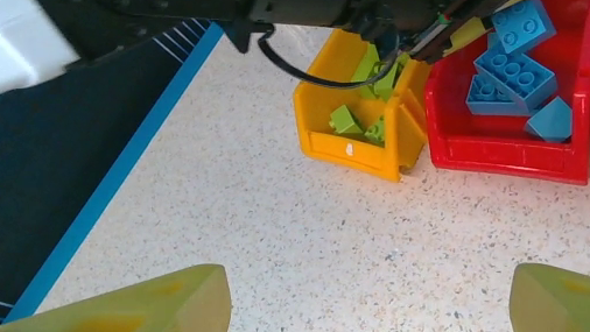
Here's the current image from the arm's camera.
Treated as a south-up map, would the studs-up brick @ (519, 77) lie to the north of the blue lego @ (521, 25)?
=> yes
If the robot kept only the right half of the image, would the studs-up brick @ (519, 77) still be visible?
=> yes
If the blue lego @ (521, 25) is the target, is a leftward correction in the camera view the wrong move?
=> yes
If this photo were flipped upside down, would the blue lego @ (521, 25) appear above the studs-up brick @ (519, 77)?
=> no
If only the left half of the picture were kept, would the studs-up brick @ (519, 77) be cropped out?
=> yes
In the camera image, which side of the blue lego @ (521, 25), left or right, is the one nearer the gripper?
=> left
